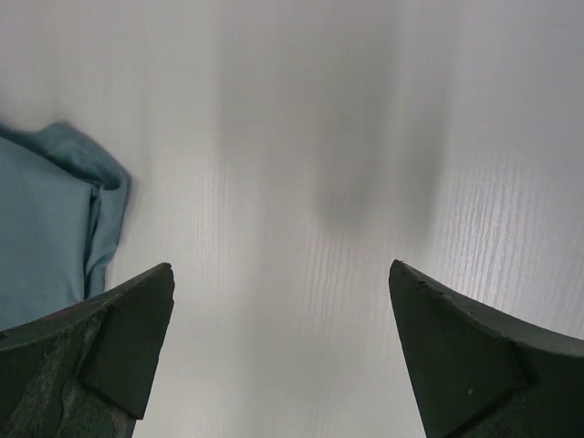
Does point <24, 207> lie farther from the camera than point <139, 328>?
Yes
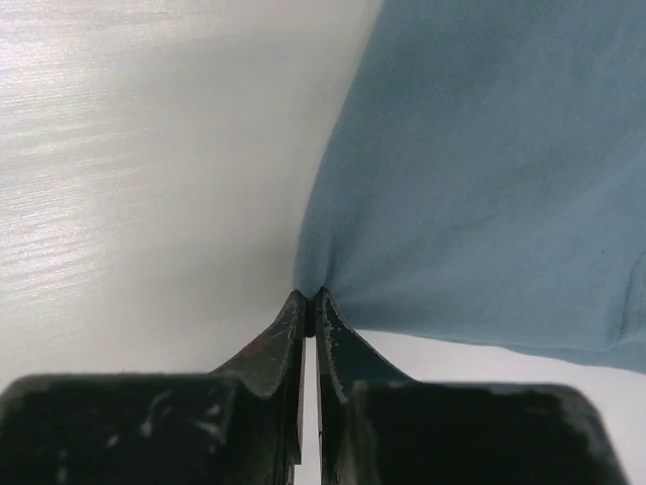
Does point <239, 290> lie farther from the camera than point <32, 119>?
Yes
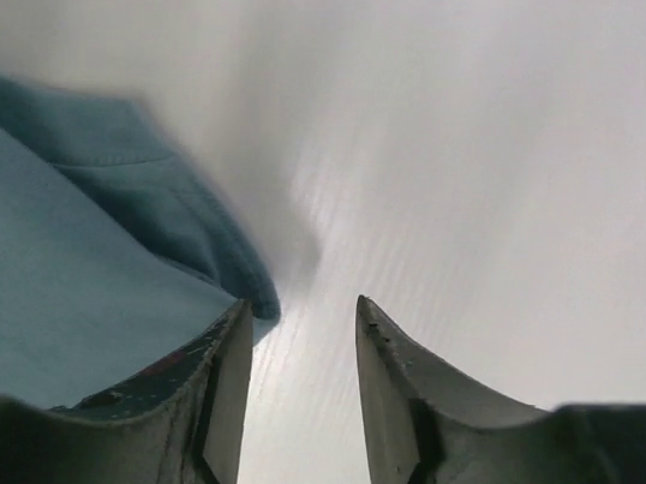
Does point <39, 322> lie farther from the camera than point <498, 151>?
No
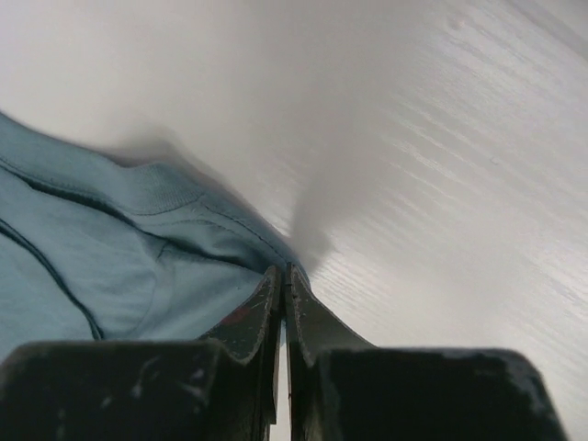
Does point <367, 417> lie farther from the camera than point <300, 75>?
No
